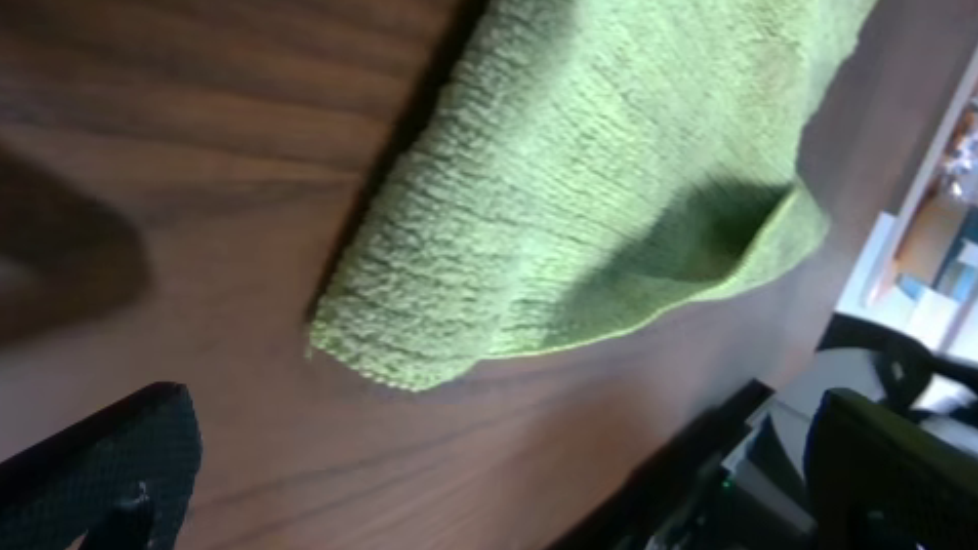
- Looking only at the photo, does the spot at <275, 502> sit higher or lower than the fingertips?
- Lower
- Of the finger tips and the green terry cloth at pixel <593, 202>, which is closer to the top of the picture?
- The green terry cloth at pixel <593, 202>
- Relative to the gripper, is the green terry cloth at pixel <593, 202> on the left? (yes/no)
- No
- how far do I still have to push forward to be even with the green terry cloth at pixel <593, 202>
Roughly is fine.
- Approx. 4 inches
